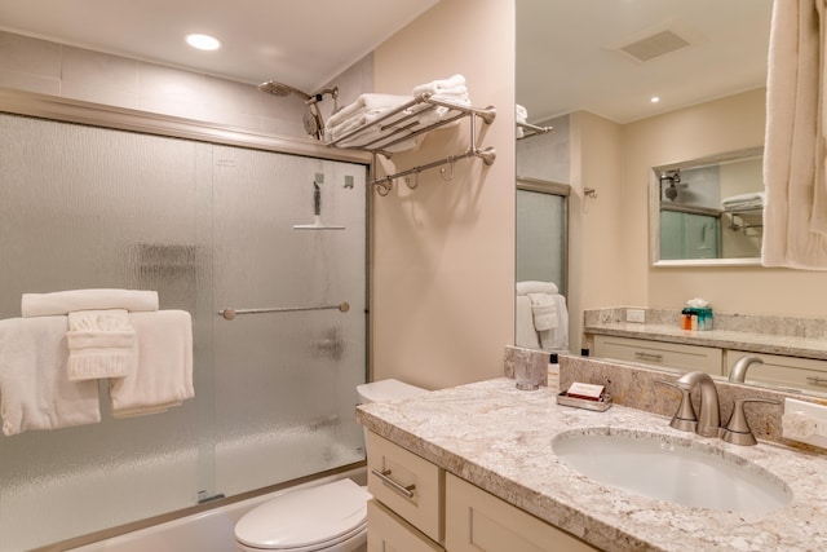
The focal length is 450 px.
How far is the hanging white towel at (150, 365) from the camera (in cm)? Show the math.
Edges: (152, 311), (152, 413)
Real size ≈ 34.7 cm
Apparent size = 413 - 311 = 102 px
Depth = focal length * real size / apparent size = 450 * 34.7 / 102 = 153.1 cm
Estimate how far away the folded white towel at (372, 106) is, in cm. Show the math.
Edges: (325, 122), (411, 97)
Real size ≈ 34.3 cm
Apparent size = sqrt((411 - 325)^2 + (122 - 97)^2) = 90 px
Depth = focal length * real size / apparent size = 450 * 34.3 / 90 = 171.5 cm
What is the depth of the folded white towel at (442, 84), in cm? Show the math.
Edges: (412, 92), (465, 80)
Real size ≈ 18.4 cm
Apparent size = sqrt((465 - 412)^2 + (92 - 80)^2) = 54 px
Depth = focal length * real size / apparent size = 450 * 18.4 / 54 = 153.3 cm
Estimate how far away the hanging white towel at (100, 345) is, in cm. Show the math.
Edges: (100, 310), (100, 379)
Real size ≈ 21.3 cm
Apparent size = 379 - 310 = 69 px
Depth = focal length * real size / apparent size = 450 * 21.3 / 69 = 138.9 cm
